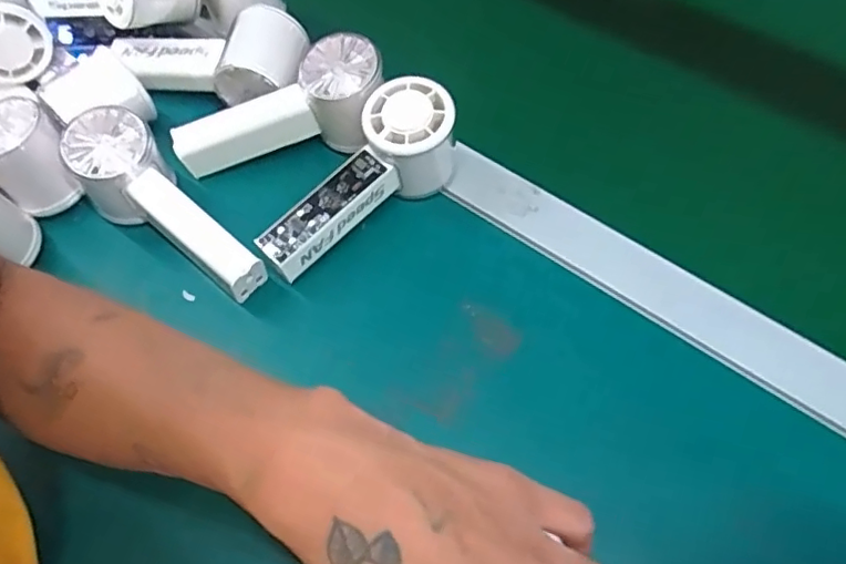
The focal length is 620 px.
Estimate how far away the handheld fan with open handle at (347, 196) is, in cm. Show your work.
Edges: (445, 89), (289, 283)
Physical size ~ 16.2 cm
Size in pixels = sqrt((445 - 289)**2 + (283 - 89)**2) = 249 px
Depth = focal length * physical size / size in pixels = 620 * 16.2 / 249 = 40.3 cm
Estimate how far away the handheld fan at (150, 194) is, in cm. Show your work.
Edges: (82, 112), (241, 304)
Physical size ~ 16.1 cm
Size in pixels = sqrt((241 - 82)**2 + (304 - 112)**2) = 249 px
Depth = focal length * physical size / size in pixels = 620 * 16.1 / 249 = 40.1 cm
